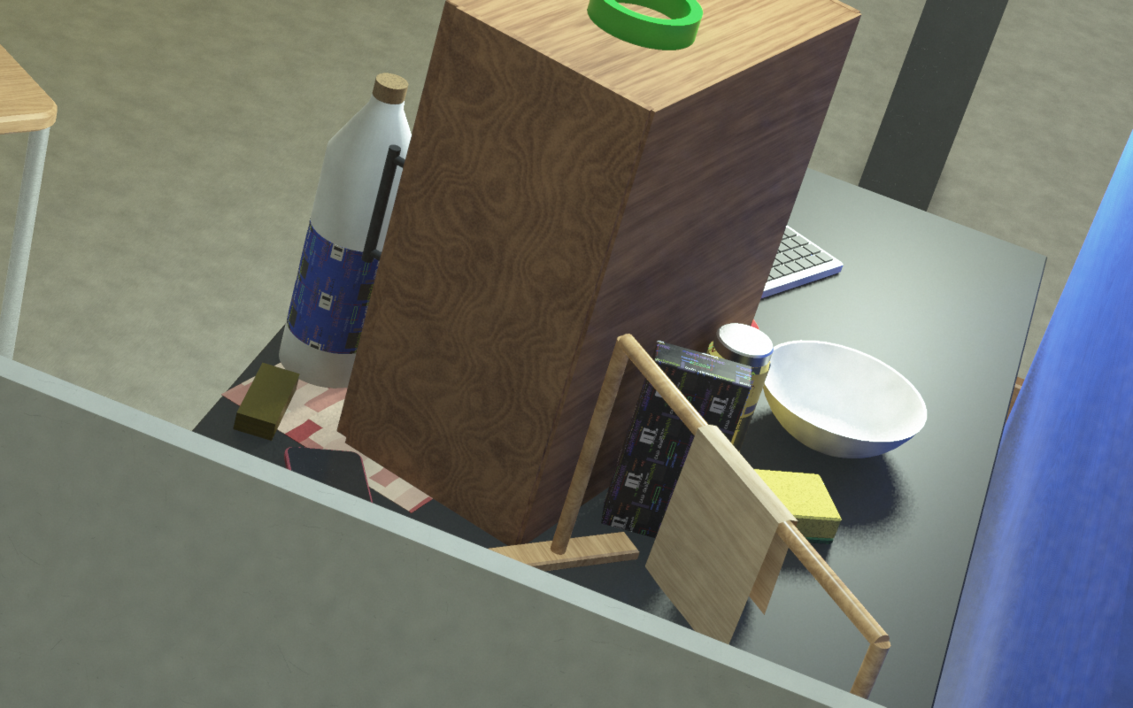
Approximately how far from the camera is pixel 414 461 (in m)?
2.155

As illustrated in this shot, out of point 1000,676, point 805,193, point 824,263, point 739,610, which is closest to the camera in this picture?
point 739,610

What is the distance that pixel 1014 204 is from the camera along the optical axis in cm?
512.1

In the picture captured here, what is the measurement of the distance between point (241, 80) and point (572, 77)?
2840 mm

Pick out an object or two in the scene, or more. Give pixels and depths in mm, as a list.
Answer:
- block [266,401]: 2185 mm
- bowl [842,399]: 2473 mm

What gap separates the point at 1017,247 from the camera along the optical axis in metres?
2.917

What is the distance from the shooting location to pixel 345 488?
2122 millimetres

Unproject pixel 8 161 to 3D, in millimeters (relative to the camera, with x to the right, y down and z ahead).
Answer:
(-988, -341, 4181)

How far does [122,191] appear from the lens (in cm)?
419.5

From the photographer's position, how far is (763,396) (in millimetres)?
2462

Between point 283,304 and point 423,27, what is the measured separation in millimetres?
1257

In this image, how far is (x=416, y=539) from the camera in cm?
142.5

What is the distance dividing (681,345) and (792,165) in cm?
20.1

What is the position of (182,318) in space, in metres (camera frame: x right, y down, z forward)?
(-0.635, -0.059, 3.904)

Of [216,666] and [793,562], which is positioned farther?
[793,562]

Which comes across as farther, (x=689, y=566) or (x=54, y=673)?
(x=689, y=566)

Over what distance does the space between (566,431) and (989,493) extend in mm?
956

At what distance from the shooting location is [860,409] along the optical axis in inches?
97.11
